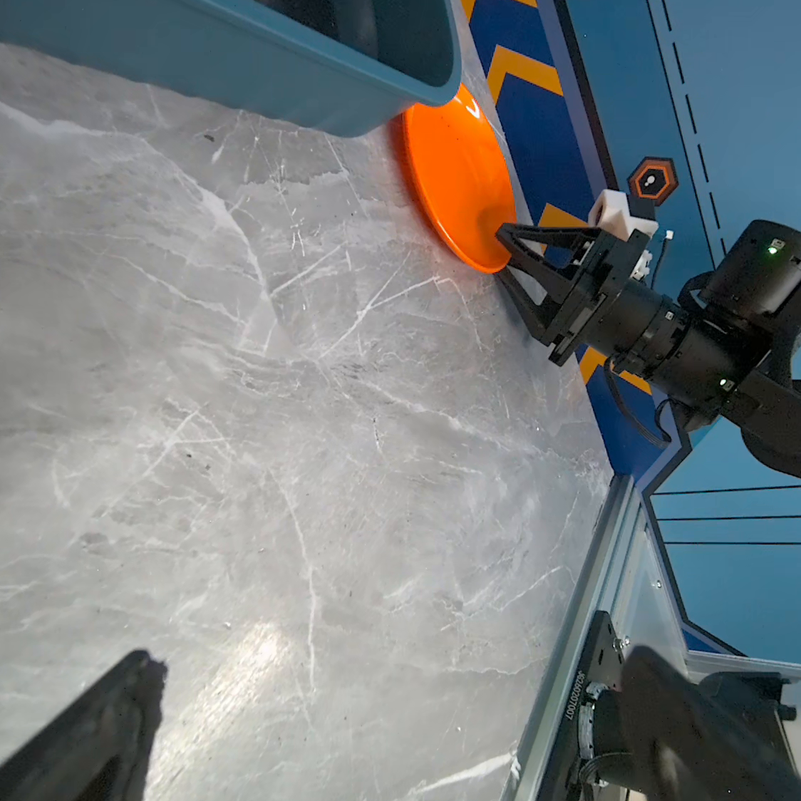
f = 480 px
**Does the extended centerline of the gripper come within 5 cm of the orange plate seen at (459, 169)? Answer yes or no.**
no

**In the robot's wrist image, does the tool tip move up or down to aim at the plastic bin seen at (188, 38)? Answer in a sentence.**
In the gripper's camera frame, the direction toward the plastic bin seen at (188, 38) is up.

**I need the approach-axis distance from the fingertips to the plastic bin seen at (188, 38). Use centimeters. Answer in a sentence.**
Ignoring sideways offset, the plastic bin seen at (188, 38) is ahead of the fingertips along the tool axis by 15 cm.

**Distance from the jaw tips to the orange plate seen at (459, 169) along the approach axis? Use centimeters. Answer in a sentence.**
The forward distance from the fingertips along the gripper's pointing direction to the orange plate seen at (459, 169) is 37 cm.

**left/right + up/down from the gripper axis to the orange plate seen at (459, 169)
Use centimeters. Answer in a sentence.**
To center the orange plate seen at (459, 169) on the tool axis, the gripper moves 6 cm right and 7 cm up.

